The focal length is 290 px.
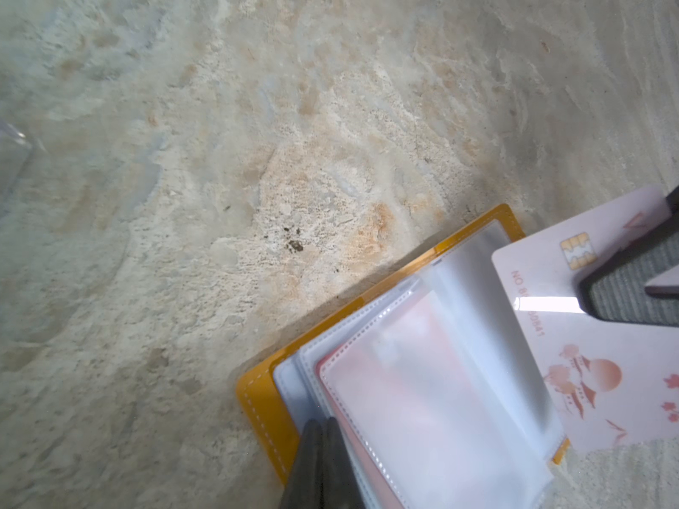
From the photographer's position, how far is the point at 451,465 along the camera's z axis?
0.105 m

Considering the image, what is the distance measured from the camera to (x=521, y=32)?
23.3cm

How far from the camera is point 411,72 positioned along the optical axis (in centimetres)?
17.2

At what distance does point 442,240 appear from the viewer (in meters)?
0.149

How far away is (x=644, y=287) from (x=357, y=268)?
98 mm

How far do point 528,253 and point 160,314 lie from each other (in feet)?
0.466

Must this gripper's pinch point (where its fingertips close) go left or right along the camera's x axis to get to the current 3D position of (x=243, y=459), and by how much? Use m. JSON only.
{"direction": "left", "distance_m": 0.025}

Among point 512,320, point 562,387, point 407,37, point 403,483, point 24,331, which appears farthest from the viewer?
point 407,37

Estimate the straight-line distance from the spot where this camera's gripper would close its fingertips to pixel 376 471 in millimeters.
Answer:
23

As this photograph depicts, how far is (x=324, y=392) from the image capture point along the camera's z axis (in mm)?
93

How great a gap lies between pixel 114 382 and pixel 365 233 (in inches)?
4.13

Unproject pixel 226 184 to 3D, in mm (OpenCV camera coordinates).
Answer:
(-45, -26, 111)

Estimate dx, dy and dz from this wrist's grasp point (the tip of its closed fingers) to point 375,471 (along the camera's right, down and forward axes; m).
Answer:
(0.019, 0.012, 0.002)

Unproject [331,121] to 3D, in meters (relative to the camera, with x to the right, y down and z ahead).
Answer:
(-0.005, -0.059, 0.140)

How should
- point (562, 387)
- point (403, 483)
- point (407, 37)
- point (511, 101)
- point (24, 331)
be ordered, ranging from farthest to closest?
point (511, 101)
point (407, 37)
point (562, 387)
point (403, 483)
point (24, 331)

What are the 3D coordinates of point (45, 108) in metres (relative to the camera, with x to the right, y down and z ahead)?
(-0.100, -0.046, 0.092)

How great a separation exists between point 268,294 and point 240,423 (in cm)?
4.2

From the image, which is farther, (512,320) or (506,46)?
(506,46)

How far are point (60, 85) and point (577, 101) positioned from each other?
0.321 meters

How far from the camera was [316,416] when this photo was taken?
0.093 m

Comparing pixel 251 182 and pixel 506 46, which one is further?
pixel 506 46

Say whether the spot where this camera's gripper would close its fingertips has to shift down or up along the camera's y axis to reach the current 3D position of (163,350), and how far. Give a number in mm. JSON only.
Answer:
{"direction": "up", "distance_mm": 27}

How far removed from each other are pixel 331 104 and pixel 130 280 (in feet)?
0.369

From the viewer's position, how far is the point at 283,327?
0.106 metres

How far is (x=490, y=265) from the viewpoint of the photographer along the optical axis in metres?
0.143

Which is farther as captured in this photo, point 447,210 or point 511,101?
point 511,101

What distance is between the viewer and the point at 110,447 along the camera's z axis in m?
0.076
